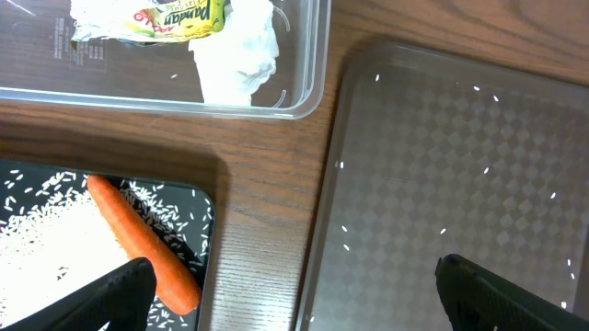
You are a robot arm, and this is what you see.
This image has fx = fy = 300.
**Question:** how much do we translate the arm in the plane at right angles to the fingers to target the white tissue at (236, 53)
**Answer:** 5.0 centimeters left; 4.7 centimeters up.

**Question:** how much do we translate the arm in the plane at right angles to the fingers to target the carrot at (177, 290)
**Answer:** 9.8 centimeters left; 12.8 centimeters down.

**Question:** After going 24 centimeters forward, am I still short of the white tissue at (236, 53)?
**Answer:** No.

**Question:** What is the depth gap between the gripper fingertips and the carrot at (177, 290), along the approach direction only?
**Answer:** Roughly 10.4 centimeters.

